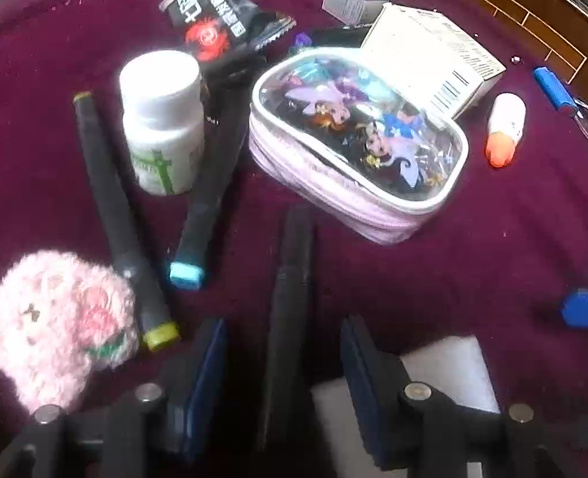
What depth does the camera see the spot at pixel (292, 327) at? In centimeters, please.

Approximately 12.0 centimeters.

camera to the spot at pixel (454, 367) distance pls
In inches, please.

Approximately 4.7 inches.

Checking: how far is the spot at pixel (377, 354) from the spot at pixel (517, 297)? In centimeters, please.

Approximately 11.5 centimeters.

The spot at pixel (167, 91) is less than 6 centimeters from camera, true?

No.

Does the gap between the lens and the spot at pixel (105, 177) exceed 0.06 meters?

Yes.

